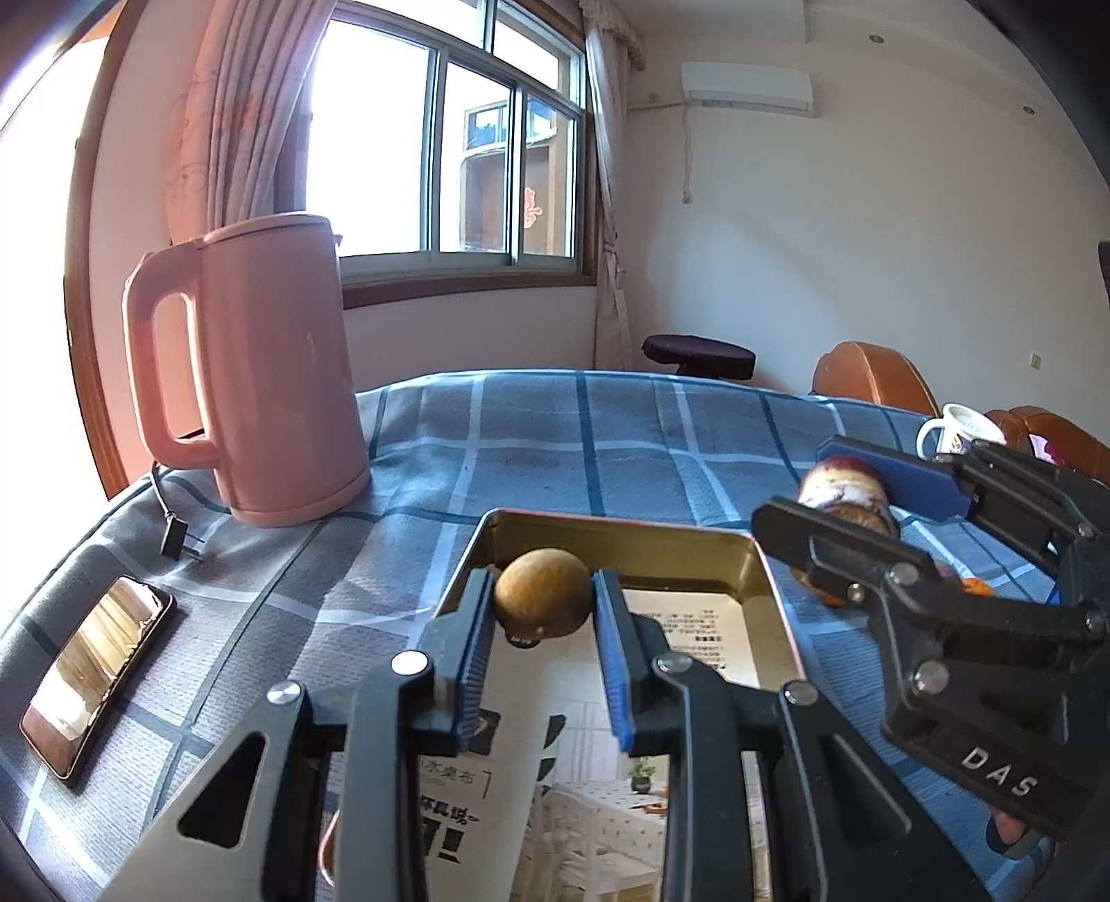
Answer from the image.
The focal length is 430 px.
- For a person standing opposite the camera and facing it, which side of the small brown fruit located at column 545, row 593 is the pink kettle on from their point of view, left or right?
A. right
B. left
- A.
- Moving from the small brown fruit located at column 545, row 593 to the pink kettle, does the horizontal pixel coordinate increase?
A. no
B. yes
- A.
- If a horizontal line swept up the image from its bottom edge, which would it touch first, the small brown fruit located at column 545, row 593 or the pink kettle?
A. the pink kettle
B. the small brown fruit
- B.
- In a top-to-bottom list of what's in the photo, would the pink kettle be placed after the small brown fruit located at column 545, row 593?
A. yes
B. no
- B.
